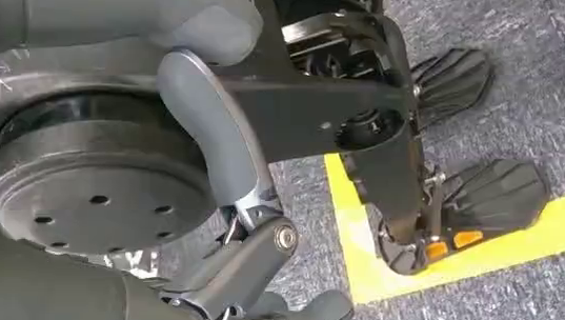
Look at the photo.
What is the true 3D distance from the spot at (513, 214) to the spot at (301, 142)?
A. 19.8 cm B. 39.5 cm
B.

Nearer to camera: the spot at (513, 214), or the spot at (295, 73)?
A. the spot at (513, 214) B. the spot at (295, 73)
B.

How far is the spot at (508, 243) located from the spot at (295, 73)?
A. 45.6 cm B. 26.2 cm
A.

